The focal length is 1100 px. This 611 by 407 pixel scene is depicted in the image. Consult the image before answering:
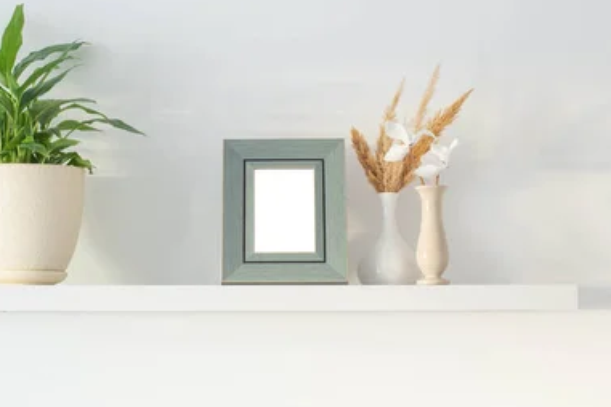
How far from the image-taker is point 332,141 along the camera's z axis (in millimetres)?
1628

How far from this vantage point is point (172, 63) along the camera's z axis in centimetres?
174

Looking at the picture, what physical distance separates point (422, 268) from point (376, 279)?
7 cm

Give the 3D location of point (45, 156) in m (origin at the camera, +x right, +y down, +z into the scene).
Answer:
(-0.37, -0.07, 1.57)

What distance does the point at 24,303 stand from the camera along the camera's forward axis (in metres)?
1.49

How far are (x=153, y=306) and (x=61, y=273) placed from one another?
164mm

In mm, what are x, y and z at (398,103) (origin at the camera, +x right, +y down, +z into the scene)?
(146, -158, 1738)

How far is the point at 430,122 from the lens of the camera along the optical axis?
165 cm

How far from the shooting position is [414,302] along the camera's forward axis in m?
1.53

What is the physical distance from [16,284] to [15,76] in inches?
12.1

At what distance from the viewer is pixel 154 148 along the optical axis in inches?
67.8

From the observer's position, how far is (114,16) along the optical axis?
174cm

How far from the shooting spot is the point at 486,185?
1.75m

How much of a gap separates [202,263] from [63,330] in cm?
24

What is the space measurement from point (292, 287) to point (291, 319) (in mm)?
199

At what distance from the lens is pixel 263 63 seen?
5.73 ft

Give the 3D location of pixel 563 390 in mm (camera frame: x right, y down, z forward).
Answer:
(397, 287, 1719)

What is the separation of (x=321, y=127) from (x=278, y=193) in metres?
0.18
